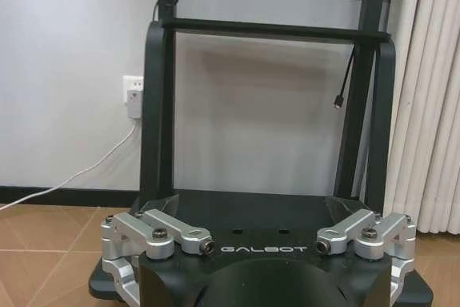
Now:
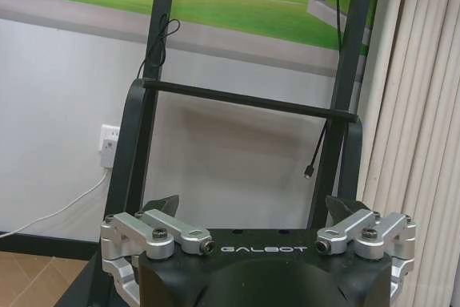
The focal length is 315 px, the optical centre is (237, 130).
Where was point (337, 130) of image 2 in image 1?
[366, 55]
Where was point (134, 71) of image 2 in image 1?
[149, 14]
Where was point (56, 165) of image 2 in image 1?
[86, 120]
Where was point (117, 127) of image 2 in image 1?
[139, 77]
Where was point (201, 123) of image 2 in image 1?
[223, 63]
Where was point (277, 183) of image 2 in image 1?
[305, 118]
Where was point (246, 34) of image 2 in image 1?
out of view
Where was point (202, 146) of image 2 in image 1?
[227, 87]
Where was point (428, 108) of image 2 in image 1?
out of view
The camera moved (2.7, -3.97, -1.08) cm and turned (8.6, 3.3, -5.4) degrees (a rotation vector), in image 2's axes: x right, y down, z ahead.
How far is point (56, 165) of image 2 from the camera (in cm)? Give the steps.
In image 1: (86, 120)
Lens distortion: small
With the camera's turn undone = (86, 120) rotated by (-8.6, -3.3, 5.4) degrees = (62, 152)
Disparity in y = 152 - 165 = -13 px
Pixels from centre = 152 - 130 = 22 px
Depth = (focal length × move down - pixels from centre × move ahead) / disparity = (315 × (-3.97) - 22 × (-1.08)) / (-13) = (-1250.55 - (-23.76)) / (-13) = -1226.79 / (-13) = 94.4 cm
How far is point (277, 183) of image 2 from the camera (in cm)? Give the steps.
In image 1: (305, 118)
Lens distortion: small
With the camera's turn undone = (305, 118) rotated by (-8.6, -3.3, 5.4) degrees = (285, 171)
Disparity in y = 171 - 183 = -12 px
Pixels from centre = 171 - 130 = 41 px
Depth = (focal length × move down - pixels from centre × move ahead) / disparity = (315 × (-3.97) - 41 × (-1.08)) / (-12) = (-1250.55 - (-44.28)) / (-12) = -1206.27 / (-12) = 100.5 cm
